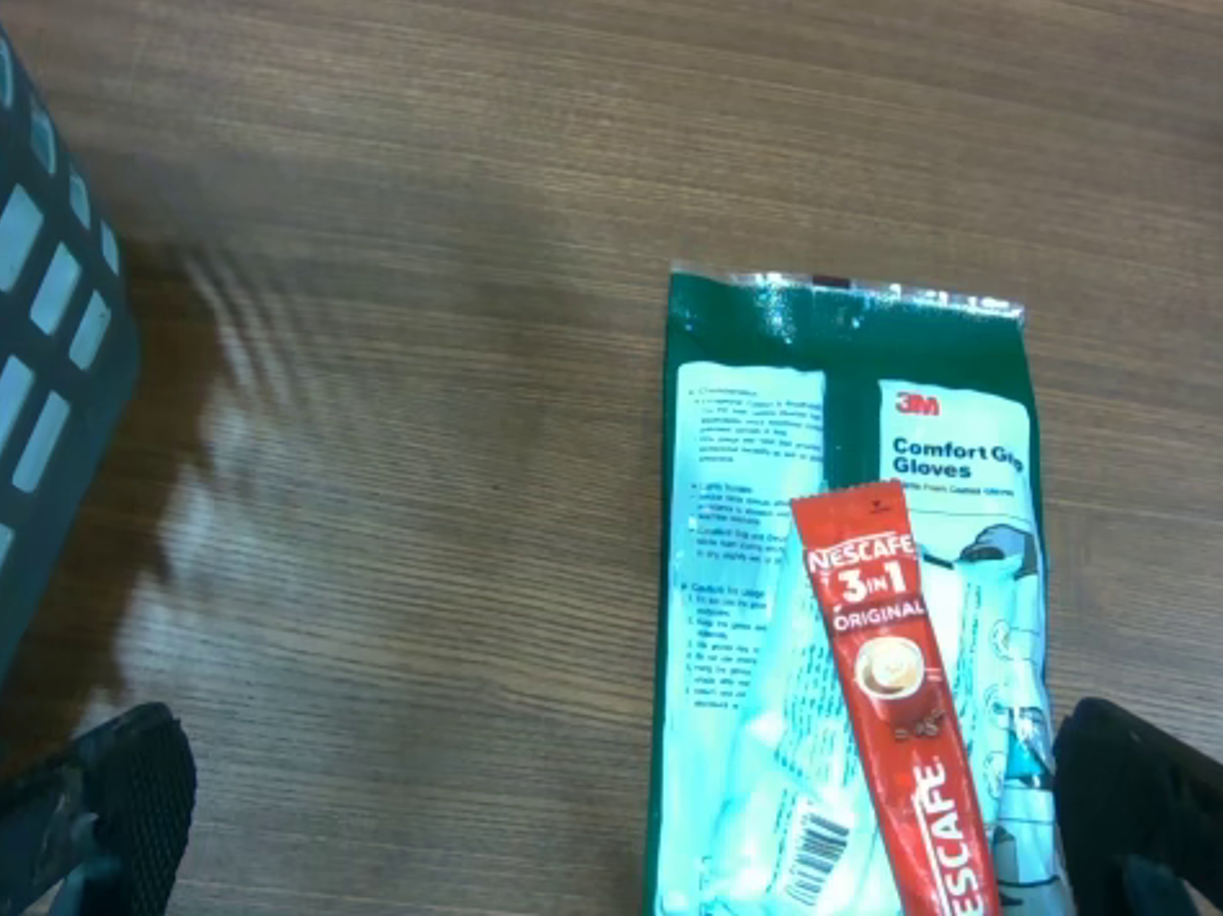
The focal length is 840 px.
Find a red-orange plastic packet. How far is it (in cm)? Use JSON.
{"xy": [852, 519], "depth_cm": 23.8}
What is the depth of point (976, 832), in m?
0.212
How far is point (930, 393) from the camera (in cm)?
29.8
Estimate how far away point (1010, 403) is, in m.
0.303
